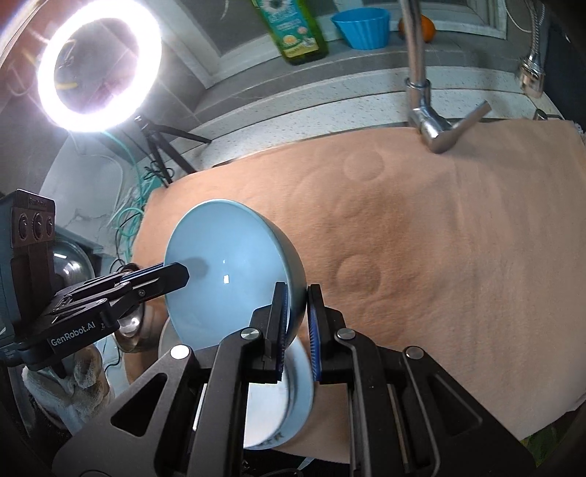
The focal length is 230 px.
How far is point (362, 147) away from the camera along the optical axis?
28.0cm

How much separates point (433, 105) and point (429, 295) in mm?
328

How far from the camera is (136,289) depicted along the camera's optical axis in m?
0.116

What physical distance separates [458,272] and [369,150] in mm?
187

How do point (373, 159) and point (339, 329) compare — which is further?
point (373, 159)

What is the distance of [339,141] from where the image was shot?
0.976ft

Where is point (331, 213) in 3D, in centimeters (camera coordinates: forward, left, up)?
(26.2, -4.4, 2.3)

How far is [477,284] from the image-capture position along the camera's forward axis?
168mm

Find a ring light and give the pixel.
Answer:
[99,62]

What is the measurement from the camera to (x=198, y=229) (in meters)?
0.144

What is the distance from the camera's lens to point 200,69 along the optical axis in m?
0.420

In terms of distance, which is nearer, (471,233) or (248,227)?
(248,227)

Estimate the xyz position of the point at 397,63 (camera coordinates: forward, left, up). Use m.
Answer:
(0.289, -0.185, 0.303)

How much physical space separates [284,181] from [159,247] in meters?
0.269

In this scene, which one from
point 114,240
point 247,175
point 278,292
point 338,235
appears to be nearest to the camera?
point 278,292

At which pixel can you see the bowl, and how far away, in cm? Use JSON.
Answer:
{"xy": [223, 272], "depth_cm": 15.6}

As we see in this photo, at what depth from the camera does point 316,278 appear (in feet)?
0.787

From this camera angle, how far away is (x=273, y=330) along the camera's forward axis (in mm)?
79

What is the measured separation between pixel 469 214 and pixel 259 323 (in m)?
0.240
